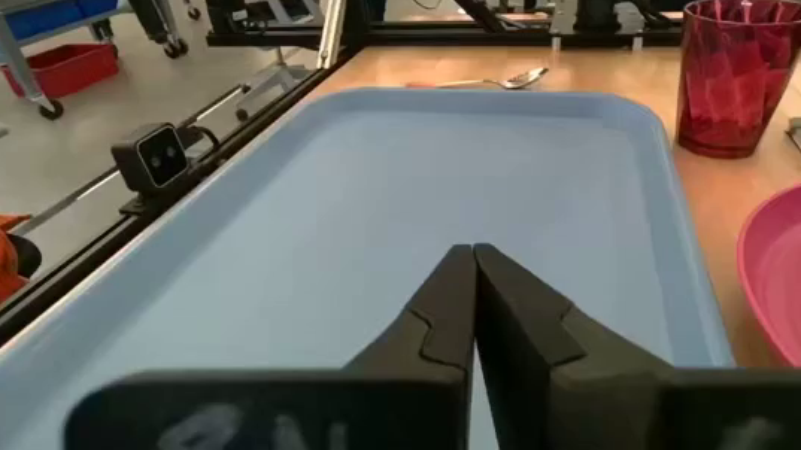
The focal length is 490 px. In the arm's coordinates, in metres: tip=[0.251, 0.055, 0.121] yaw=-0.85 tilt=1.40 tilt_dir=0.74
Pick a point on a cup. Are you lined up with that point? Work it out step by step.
Cup: pixel (745, 35)
Going straight down, the gripper lands: below the image
Gap right in the image ~ 0.211 m
Gap up in the image ~ 0.269 m
Image right, in the arm's axes = (cos(yaw), sin(yaw)) = (cos(-0.85), sin(-0.85)) = (0.660, -0.751)
Image up, in the arm's axes = (-sin(yaw), cos(yaw)) = (0.751, 0.660)
Move = gap right * image right + gap up * image up = 0.211 * (0.660, -0.751) + 0.269 * (0.751, 0.660) = (0.341, 0.019) m
New position = tip + move = (0.251, 0.055) + (0.341, 0.019) = (0.592, 0.074) m
Distance to move = sqrt(0.341**2 + 0.019**2) = 0.342 m
Lined up (within 0.02 m)? 0.342 >= 0.02, so no
